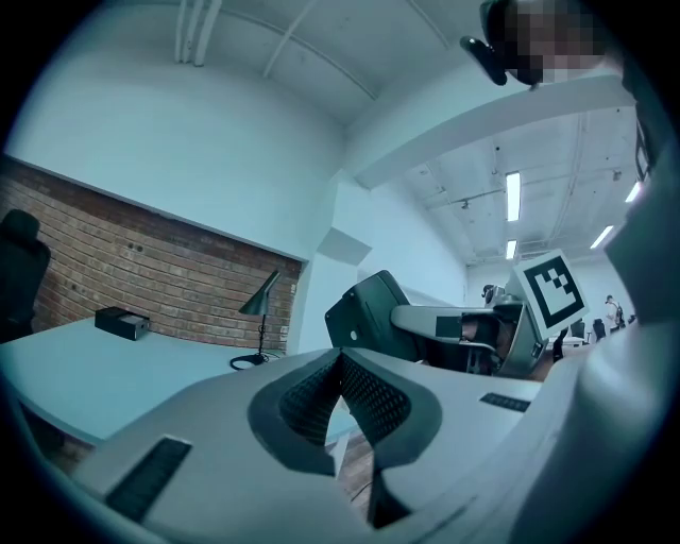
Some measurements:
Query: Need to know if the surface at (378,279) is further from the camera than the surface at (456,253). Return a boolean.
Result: false
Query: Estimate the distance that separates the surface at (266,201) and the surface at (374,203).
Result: Estimated: 3.8 feet.
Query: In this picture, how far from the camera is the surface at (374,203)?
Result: 5.4 feet.
